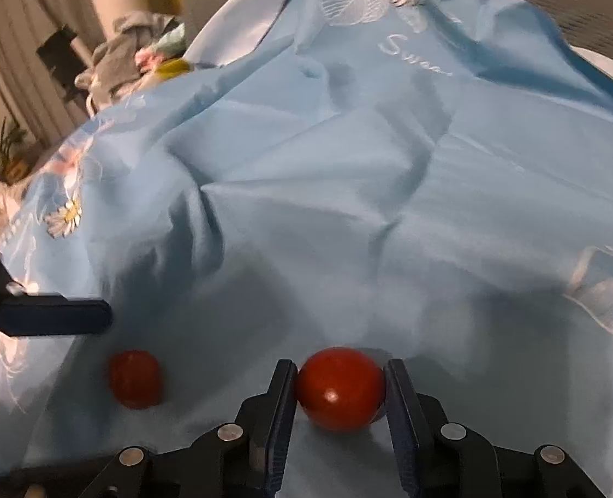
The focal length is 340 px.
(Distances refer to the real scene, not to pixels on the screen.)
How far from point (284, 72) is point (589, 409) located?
37.3 cm

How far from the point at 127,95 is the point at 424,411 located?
623 millimetres

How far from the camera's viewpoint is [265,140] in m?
0.248

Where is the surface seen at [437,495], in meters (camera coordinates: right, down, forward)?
(0.029, 0.056, 0.057)

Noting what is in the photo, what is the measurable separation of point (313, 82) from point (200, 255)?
21.2cm

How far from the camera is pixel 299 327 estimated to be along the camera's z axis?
0.494ft

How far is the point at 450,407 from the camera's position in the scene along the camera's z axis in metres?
0.112

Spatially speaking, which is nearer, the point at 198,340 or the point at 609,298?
the point at 609,298

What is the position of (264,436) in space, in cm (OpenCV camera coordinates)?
(-1.2, 4.7, 7.5)

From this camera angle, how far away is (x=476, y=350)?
4.78 inches

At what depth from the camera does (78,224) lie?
240 millimetres

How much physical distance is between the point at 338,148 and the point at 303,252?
0.225ft

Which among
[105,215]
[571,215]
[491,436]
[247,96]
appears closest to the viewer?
[491,436]

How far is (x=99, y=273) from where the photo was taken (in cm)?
16.4

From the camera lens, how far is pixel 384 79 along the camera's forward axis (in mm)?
279

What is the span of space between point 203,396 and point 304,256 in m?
0.081

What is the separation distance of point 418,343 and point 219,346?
3.62 inches

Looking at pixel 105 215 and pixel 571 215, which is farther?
pixel 105 215

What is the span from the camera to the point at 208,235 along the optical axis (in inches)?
7.04

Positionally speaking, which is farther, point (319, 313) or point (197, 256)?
point (197, 256)

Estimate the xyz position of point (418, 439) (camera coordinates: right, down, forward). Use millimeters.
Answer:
(27, 46, 70)

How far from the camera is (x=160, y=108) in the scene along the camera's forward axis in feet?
1.072

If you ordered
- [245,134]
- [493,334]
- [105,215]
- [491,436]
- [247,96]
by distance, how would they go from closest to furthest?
[491,436] → [493,334] → [105,215] → [245,134] → [247,96]
